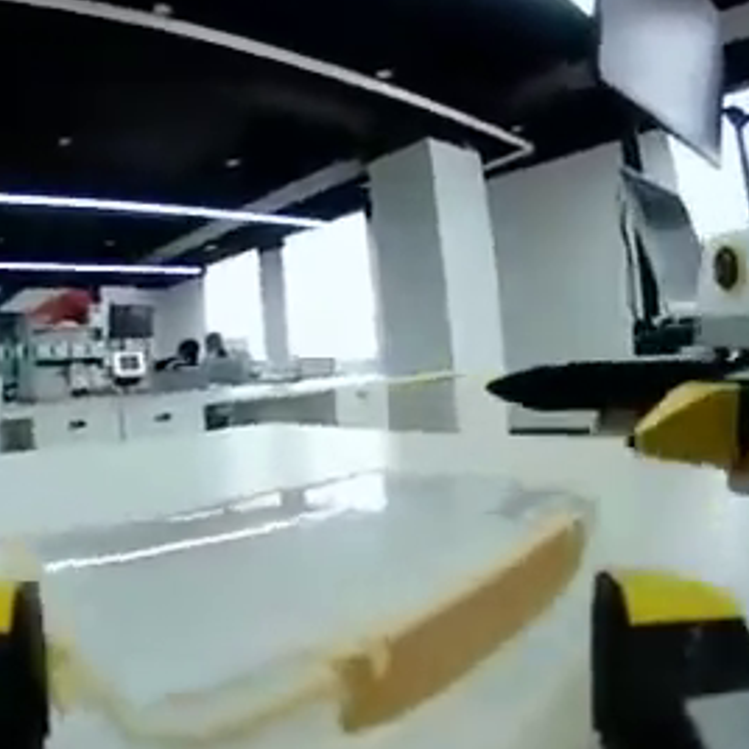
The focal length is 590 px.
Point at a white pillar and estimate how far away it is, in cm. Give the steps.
Pixel: (431, 213)
Opposite edges: (379, 294), (496, 283)
Size in pixels = √((496 − 379)² + (294 − 283)²) = 118 px
True size ≈ 102.3 cm
Depth = focal length × true size / size in pixels = 590 × 102.3 / 118 = 511.5 cm
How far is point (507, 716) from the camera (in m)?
0.169
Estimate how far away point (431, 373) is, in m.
4.673
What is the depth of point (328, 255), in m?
6.153
